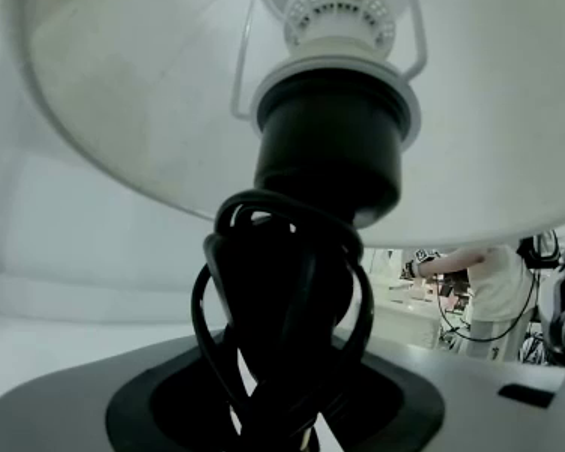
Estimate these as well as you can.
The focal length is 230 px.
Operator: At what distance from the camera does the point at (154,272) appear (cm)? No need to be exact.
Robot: 41cm
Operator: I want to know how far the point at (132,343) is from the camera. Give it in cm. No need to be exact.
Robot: 30cm
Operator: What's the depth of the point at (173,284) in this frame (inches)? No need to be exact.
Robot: 18in
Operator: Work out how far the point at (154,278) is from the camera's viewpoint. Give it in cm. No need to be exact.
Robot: 41cm
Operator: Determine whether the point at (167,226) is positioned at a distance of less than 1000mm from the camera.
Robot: yes
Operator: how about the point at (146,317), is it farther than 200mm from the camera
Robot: yes
